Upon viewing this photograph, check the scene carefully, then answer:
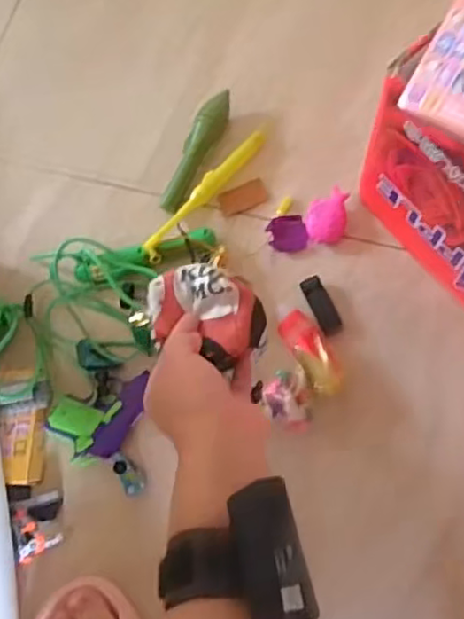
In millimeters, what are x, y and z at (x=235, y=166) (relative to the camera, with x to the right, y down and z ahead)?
(5, -172, 773)

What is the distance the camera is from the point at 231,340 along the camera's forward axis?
527 millimetres

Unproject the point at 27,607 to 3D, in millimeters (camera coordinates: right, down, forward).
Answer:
(-195, 283, 685)

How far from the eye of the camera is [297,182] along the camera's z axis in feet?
2.544

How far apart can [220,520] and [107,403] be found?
345 millimetres

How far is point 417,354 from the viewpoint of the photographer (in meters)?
0.721

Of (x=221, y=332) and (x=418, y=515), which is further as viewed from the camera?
(x=418, y=515)

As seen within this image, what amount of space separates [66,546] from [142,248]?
0.313 meters

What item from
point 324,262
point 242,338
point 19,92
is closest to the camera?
point 242,338

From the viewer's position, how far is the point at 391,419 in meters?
0.707

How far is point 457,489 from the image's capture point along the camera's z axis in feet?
2.230

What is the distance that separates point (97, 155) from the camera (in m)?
0.808

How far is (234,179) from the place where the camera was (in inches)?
30.50

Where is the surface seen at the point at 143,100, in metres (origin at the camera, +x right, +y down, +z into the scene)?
(-0.114, -0.267, 0.822)

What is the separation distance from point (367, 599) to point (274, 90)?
578 mm

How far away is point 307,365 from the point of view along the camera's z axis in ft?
2.320

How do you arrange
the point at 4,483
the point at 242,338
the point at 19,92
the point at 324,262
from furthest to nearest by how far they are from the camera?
1. the point at 19,92
2. the point at 324,262
3. the point at 4,483
4. the point at 242,338

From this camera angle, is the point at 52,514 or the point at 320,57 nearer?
the point at 52,514

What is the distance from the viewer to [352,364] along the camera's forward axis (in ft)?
2.383

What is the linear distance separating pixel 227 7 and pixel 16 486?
64.2cm

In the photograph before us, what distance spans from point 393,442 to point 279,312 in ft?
0.603

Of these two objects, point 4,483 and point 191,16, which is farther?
point 191,16

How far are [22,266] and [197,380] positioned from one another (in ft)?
1.351
